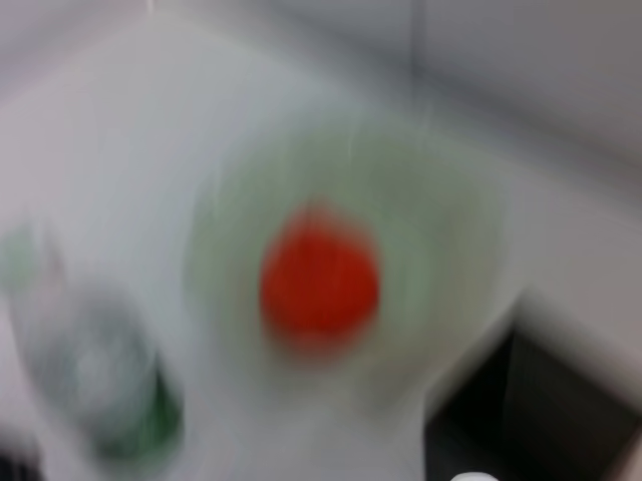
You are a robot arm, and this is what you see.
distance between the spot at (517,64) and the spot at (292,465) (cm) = 36.2
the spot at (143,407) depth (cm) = 32.8
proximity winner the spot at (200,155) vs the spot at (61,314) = spot at (61,314)
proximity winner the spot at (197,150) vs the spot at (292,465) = spot at (292,465)
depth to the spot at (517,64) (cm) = 50.9
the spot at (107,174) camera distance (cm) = 58.1
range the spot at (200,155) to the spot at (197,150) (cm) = 0.8
